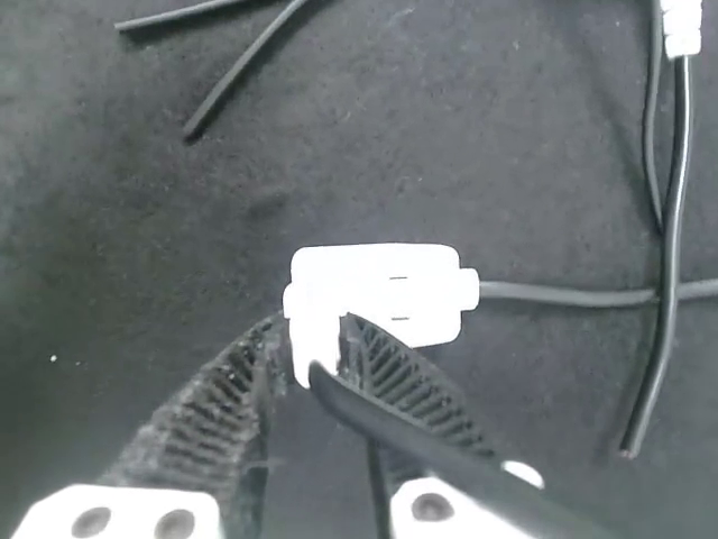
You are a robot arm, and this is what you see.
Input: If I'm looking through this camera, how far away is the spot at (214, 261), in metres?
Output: 0.158 m
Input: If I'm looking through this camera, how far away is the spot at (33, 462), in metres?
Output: 0.155 m
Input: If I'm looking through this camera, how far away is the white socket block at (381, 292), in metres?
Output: 0.137 m
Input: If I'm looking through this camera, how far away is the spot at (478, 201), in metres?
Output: 0.167 m
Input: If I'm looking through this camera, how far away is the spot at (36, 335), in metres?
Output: 0.154 m
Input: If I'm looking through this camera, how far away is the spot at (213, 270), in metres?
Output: 0.158 m
